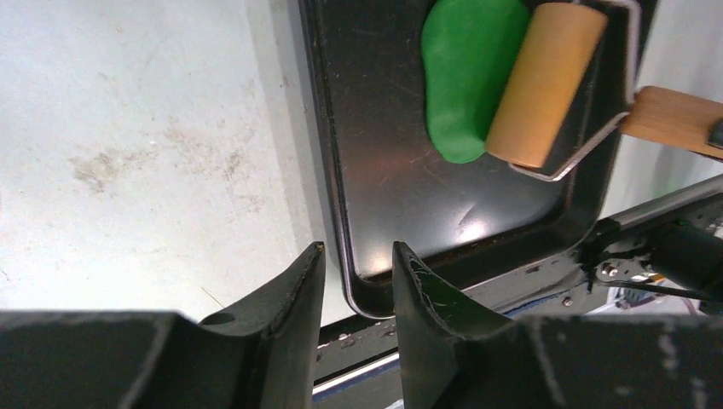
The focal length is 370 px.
If the black tray at [485, 219] were picked up and set down at the roller handle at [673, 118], it would have traveled across the image to the right.
The vertical direction in the picture that takes the roller handle to the black tray at [485, 219] is down.
the black tray at [485, 219] is the destination; in depth from the camera, the roller handle goes farther
